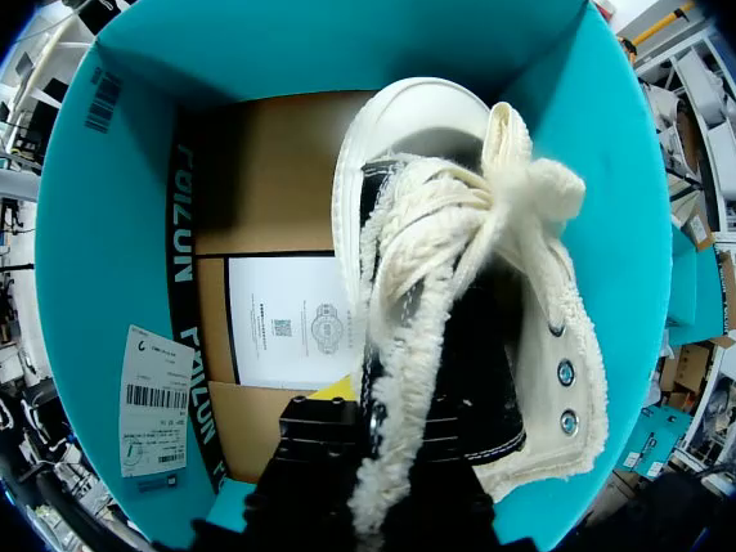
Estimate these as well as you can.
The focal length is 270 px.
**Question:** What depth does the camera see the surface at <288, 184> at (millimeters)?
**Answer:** 199 mm

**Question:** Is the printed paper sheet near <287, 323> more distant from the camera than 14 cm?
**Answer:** yes

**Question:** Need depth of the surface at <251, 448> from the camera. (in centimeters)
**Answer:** 21.4 cm

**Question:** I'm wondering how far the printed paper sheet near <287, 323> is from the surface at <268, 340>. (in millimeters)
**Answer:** 24 mm

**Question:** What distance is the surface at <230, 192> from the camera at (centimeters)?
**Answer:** 19.8 cm

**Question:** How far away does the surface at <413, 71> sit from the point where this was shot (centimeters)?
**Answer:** 15.6 cm

